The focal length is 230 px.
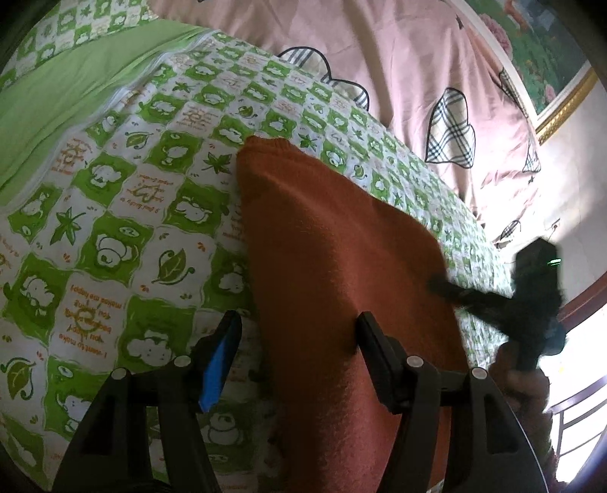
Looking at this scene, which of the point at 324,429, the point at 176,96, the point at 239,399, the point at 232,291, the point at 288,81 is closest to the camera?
the point at 324,429

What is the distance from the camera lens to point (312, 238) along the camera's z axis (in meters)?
0.136

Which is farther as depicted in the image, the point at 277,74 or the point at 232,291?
the point at 277,74

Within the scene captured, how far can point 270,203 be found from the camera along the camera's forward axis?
0.151m

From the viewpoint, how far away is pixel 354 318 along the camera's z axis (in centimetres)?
12.1

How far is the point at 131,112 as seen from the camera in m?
0.143

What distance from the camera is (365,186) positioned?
288mm

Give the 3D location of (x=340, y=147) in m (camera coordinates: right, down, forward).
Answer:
(0.057, -0.146, 0.289)

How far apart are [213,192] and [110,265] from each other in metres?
0.093

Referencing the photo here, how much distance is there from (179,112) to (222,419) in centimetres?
24.8

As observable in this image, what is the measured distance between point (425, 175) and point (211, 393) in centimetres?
53.4

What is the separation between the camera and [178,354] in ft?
0.350

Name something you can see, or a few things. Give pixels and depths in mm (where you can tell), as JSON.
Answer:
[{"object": "green-and-white checked quilt", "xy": [125, 212], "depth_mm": 120}, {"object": "plain green sheet", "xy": [75, 94]}, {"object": "railing", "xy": [577, 417]}, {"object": "rust-orange knitted garment", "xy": [333, 258], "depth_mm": 133}]

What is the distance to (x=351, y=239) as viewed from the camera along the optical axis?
0.582 ft

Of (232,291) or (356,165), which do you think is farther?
(356,165)

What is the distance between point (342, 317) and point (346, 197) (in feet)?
0.398

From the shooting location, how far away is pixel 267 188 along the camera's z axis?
158 millimetres

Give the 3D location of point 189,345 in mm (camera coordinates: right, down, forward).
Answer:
(-60, 49, 112)
